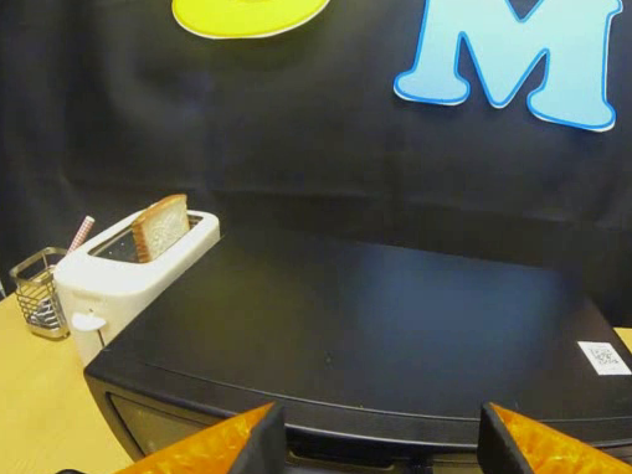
Measured point to point, the small white sticker at (x=604, y=359) and the white pop-up toaster at (x=126, y=278) are 35.7 cm apart.
In camera coordinates, the white pop-up toaster at (x=126, y=278) has a depth of 31.0 cm.
The Euclidean distance from the red-and-white striped straw at (x=82, y=231) to the black toaster oven at (x=384, y=353) measures 44.2 cm.
The small white sticker at (x=604, y=359) has a depth from the camera of 18.1 cm.
The actual distance between the spot at pixel (x=337, y=122) and the spot at pixel (x=622, y=276) is close to 56.8 cm.
In the depth comparison of the black toaster oven at (x=384, y=353) and the red-and-white striped straw at (x=82, y=231), the closer one is the black toaster oven.
From the viewpoint of this photo, the spot at pixel (x=419, y=58) is 50.3 cm away.
